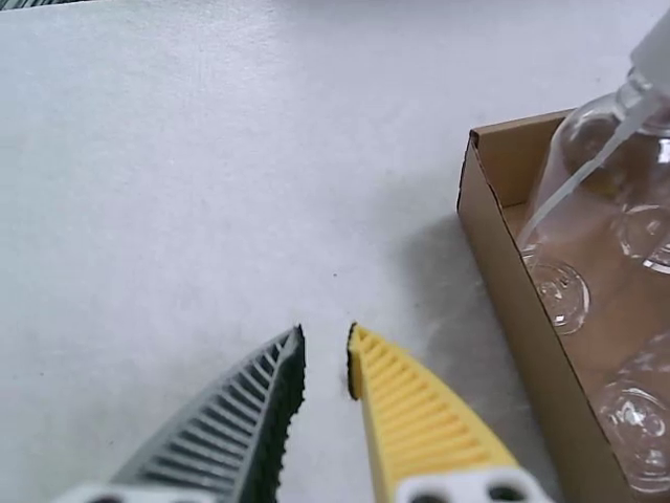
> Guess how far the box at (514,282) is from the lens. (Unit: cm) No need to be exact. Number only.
17
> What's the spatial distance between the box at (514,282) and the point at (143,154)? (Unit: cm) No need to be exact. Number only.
21
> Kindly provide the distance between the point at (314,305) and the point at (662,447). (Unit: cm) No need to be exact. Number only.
14
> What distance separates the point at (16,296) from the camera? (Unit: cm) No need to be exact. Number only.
22
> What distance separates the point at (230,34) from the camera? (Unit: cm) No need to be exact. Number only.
32
